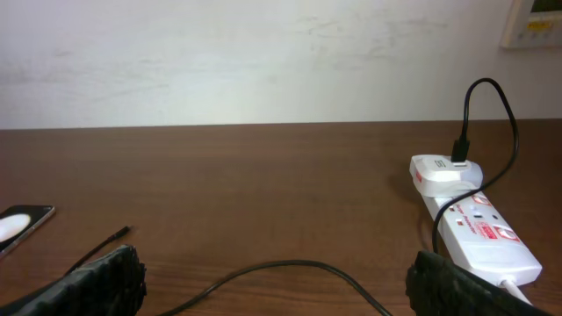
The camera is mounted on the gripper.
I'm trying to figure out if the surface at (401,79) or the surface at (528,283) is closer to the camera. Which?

the surface at (528,283)

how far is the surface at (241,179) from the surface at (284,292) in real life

around 0.212 m

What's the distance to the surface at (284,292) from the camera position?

around 0.272 m

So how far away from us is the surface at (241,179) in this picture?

around 0.451 m

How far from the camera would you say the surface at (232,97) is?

around 0.618 m

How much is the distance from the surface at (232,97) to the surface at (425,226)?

around 0.446 m

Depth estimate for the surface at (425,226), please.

around 0.335 m

